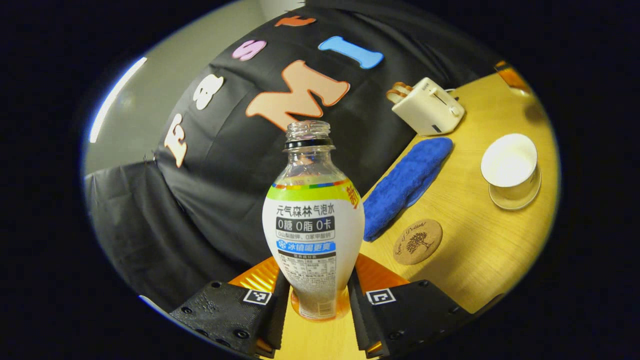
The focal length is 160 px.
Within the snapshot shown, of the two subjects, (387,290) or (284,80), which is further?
(284,80)

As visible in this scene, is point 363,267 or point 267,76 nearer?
point 363,267

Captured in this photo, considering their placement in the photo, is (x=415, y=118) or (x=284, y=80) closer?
(x=415, y=118)

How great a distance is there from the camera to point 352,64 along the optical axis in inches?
18.59

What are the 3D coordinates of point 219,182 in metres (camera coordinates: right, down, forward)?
(-0.443, -0.005, 0.610)

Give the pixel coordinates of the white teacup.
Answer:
(510,167)

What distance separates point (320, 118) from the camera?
0.517m

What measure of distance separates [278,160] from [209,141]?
359 millimetres

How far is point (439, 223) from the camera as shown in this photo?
17.9cm

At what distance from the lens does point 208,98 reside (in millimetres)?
497

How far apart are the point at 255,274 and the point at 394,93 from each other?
52.2 centimetres

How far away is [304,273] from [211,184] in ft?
2.390

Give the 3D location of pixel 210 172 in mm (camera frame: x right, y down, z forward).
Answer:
(-497, -54, 606)

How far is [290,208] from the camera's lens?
0.220 feet

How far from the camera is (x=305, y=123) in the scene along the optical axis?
0.081 meters

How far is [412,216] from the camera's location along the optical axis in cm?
25.4

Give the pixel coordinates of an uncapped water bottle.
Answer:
(314, 224)

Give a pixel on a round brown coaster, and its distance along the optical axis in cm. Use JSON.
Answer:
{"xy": [417, 242], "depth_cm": 18.9}

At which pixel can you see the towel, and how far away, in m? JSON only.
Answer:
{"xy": [405, 185], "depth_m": 0.306}

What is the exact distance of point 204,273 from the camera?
17.46 inches

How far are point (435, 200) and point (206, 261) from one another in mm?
823
